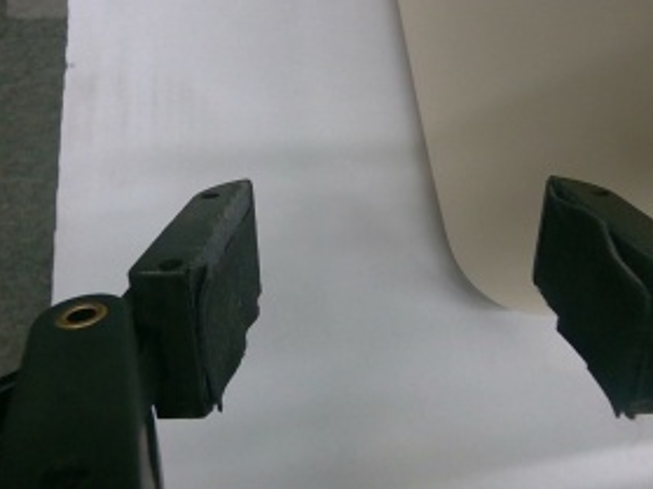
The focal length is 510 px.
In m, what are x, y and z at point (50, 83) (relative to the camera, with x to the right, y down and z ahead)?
(-0.465, -0.274, 0.886)

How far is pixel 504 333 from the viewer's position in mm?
182

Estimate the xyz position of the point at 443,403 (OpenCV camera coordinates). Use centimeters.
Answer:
(4.0, 5.4, 17.2)

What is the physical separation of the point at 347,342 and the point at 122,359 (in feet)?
0.37

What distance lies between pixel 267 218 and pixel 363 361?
61 millimetres

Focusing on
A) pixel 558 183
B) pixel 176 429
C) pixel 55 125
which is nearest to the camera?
pixel 558 183

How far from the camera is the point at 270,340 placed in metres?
0.17

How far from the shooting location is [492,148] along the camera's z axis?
0.20 m

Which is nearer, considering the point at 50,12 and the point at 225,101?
the point at 225,101

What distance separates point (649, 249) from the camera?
0.247 feet

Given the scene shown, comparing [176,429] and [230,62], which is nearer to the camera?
[176,429]

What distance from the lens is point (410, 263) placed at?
0.19 meters

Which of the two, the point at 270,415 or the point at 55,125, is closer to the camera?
the point at 270,415

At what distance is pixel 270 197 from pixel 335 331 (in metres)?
0.05

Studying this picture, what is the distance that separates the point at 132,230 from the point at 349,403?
9.4cm

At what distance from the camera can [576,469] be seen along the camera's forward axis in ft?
0.56

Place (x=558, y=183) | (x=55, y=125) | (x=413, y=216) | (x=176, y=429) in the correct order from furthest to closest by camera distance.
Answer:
(x=55, y=125), (x=413, y=216), (x=176, y=429), (x=558, y=183)

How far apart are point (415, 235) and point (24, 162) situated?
2.729 feet

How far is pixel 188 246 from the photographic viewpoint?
0.08 m

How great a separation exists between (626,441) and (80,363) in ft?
0.61

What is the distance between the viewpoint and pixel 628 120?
21.3 cm

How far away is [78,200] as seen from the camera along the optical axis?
179 millimetres

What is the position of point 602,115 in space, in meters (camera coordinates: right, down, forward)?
(0.121, -0.056, 0.212)
